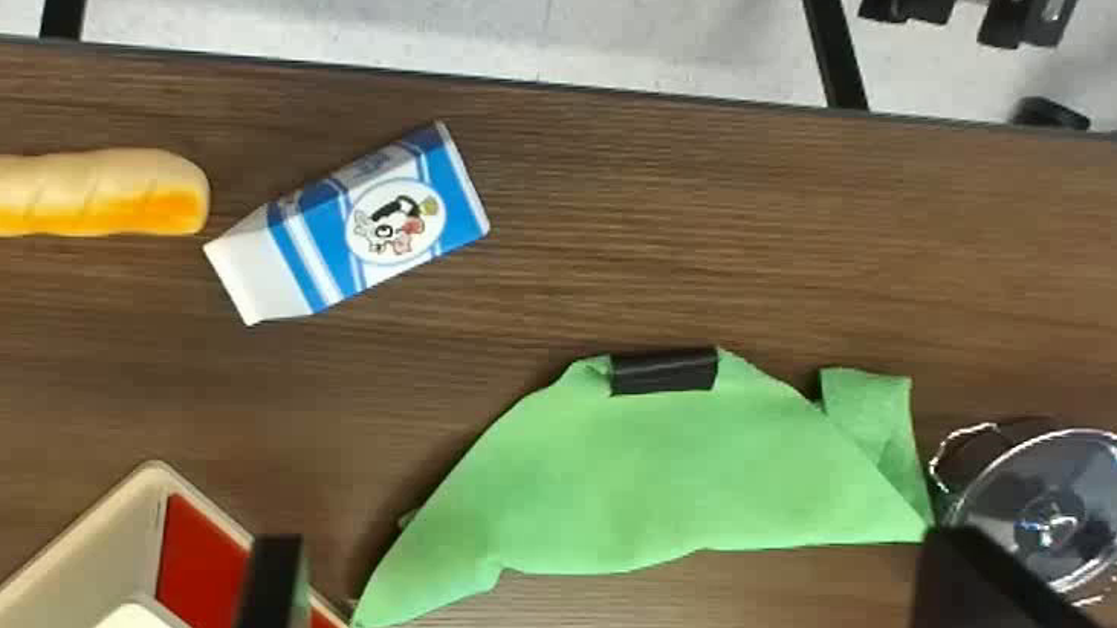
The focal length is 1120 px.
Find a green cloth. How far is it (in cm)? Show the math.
Location: (605, 483)
Edge pixels: (425, 502), (910, 424)
Size in the image = √((910 − 425)² + (502 − 424)²) = 491 px
True size ≈ 24.2 cm
Depth = focal length × true size / size in the image = 1120 × 24.2 / 491 = 55.2 cm
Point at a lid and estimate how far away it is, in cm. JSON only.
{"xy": [1055, 498], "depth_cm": 56.2}
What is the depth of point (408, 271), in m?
0.505
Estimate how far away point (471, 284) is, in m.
0.510
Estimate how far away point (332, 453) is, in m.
0.548
